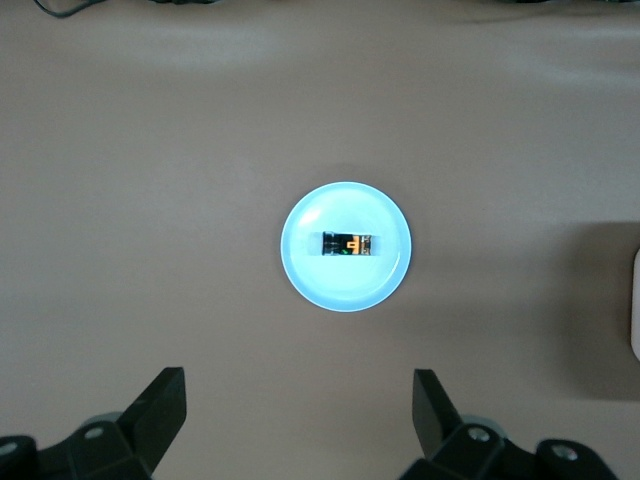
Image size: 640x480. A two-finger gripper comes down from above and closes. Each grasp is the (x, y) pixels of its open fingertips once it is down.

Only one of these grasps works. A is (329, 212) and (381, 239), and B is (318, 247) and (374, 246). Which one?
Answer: B

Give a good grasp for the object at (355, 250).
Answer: [[345, 260], [347, 226]]

